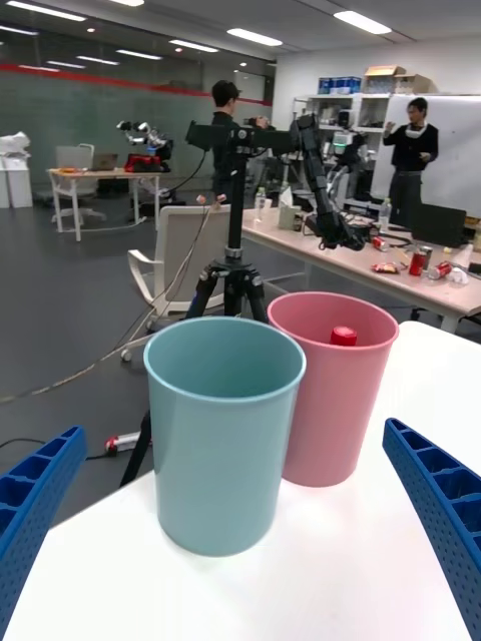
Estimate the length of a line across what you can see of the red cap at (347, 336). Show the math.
True size ≈ 3.2 cm
Edge pixels: (330, 336), (357, 336)
Apparent size = 357 - 330 = 27 px
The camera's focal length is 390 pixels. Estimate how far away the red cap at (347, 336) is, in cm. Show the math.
Distance from the camera = focal length × true size / apparent size = 390 × 3.2 / 27 = 46.2 cm
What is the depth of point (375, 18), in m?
5.428
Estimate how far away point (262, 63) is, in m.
7.868
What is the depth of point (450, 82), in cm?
592.3
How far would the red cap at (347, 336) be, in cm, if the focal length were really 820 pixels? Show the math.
Distance from the camera = focal length × true size / apparent size = 820 × 3.2 / 27 = 97.2 cm
